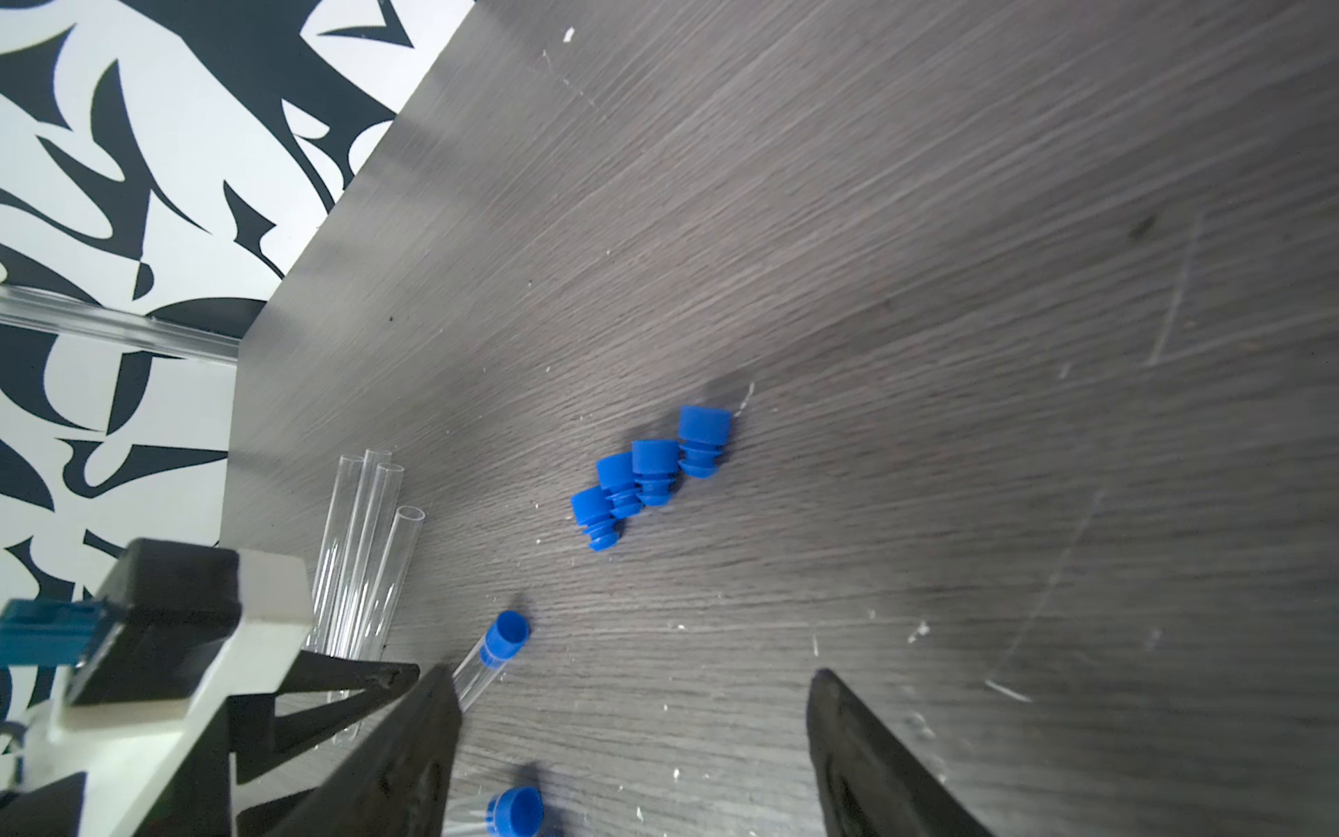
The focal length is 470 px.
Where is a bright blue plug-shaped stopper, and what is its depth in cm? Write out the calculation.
Position in the image: (593, 510)
Opposite edges: (584, 491), (608, 547)
Apparent span = √((608 − 584)² + (547 − 491)²) = 61 px
True span ≈ 2.1 cm
Distance from the camera = focal length × true span / apparent span = 470 × 2.1 / 61 = 16.2 cm
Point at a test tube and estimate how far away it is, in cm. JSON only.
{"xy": [499, 643], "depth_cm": 19.7}
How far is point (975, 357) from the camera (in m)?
0.114
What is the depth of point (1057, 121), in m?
0.111
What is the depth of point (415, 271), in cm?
34.4
